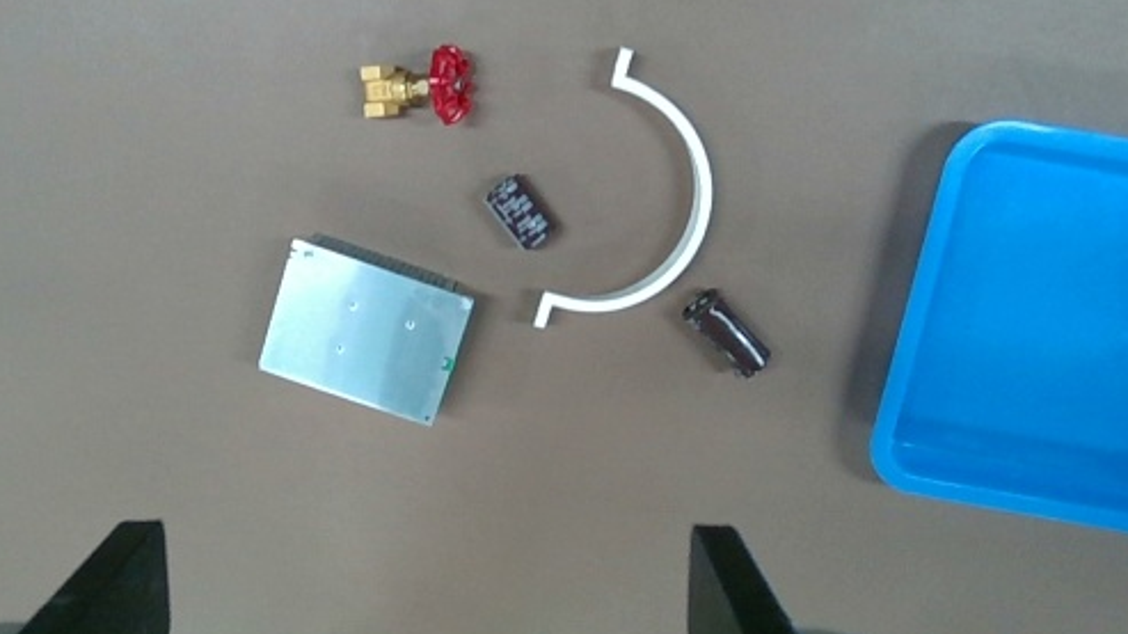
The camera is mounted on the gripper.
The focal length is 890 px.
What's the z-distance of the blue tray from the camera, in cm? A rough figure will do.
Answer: 62 cm
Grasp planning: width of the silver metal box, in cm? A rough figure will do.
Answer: 13 cm
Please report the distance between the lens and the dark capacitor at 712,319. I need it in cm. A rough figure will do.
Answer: 61 cm
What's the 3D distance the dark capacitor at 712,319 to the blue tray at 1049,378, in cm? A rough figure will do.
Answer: 25 cm
